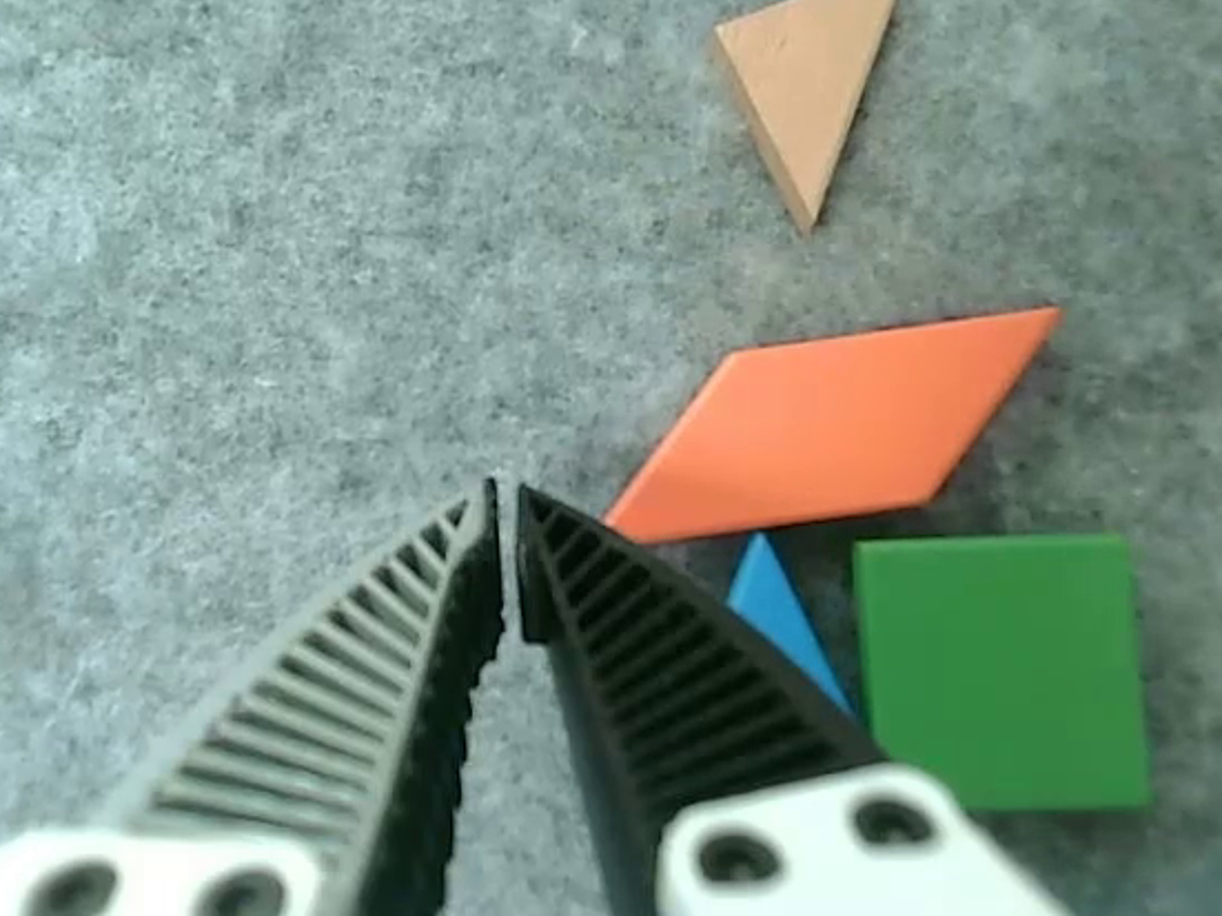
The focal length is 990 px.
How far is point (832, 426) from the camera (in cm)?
14.2
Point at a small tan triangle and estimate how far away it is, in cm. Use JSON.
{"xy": [799, 56], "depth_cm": 16.0}
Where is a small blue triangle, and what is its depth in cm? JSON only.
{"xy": [761, 595], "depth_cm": 13.7}
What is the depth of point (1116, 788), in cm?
13.1
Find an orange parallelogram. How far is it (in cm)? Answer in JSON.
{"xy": [850, 426], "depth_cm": 14.2}
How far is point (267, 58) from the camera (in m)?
0.166
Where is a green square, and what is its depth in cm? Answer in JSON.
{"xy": [996, 639], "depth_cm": 13.5}
